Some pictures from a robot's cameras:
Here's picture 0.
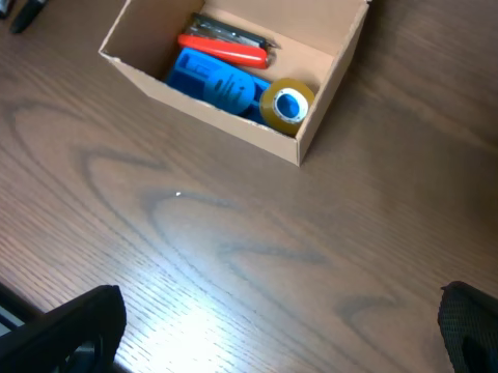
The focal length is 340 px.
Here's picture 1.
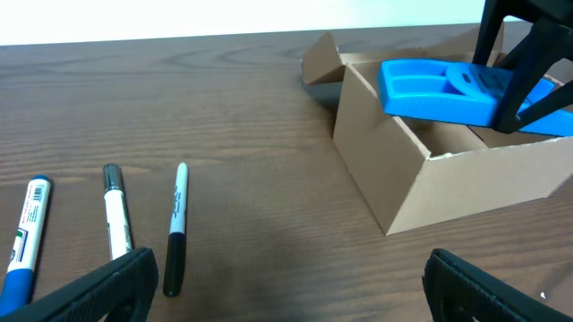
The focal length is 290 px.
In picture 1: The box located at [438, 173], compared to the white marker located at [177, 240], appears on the right side in the image.
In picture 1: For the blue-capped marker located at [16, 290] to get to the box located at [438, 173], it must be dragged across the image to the right.
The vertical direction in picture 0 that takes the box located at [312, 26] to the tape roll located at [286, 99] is down.
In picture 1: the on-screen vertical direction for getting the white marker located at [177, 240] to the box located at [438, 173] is up
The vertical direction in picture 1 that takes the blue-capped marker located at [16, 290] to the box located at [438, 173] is up.
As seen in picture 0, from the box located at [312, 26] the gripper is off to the left.
